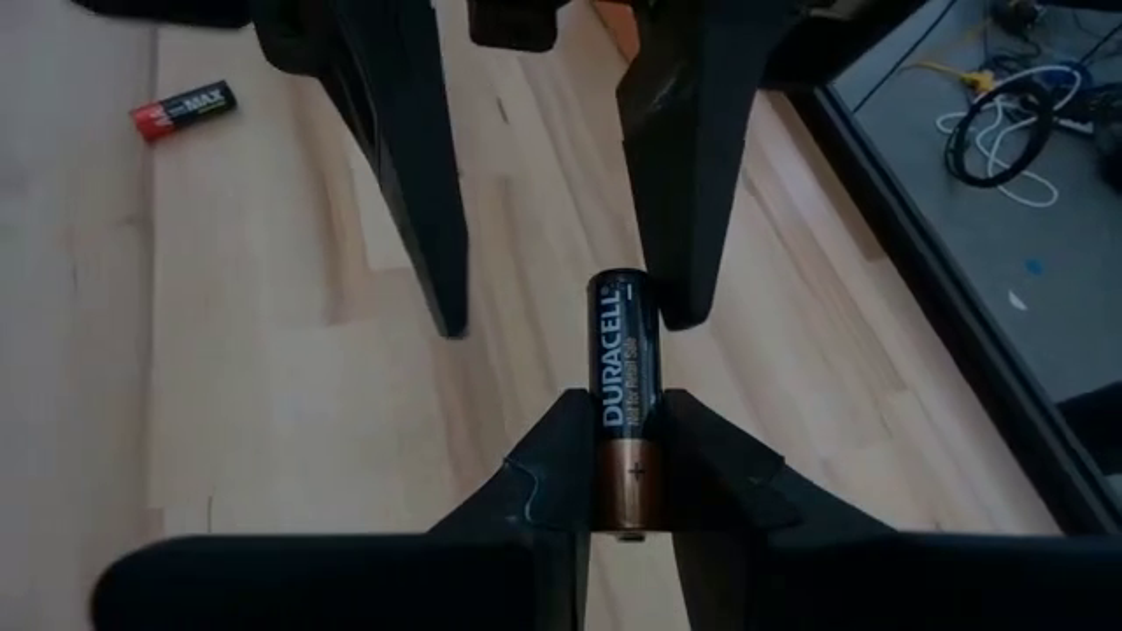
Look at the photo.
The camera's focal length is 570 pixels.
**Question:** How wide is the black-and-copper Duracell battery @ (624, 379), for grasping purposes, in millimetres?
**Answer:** Around 11 millimetres.

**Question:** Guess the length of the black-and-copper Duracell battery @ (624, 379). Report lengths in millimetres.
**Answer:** Around 48 millimetres.

